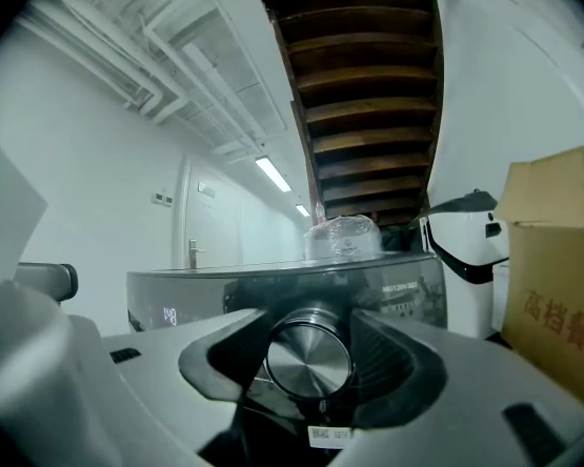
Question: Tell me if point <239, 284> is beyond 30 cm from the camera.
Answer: no

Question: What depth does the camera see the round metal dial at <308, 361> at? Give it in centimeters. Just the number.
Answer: 7.8

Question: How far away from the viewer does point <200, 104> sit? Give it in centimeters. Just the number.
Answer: 122.8

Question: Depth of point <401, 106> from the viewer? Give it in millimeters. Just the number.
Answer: 902

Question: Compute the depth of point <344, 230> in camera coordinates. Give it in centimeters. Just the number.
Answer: 95.7

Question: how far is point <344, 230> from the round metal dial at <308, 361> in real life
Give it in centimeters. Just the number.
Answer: 94.0

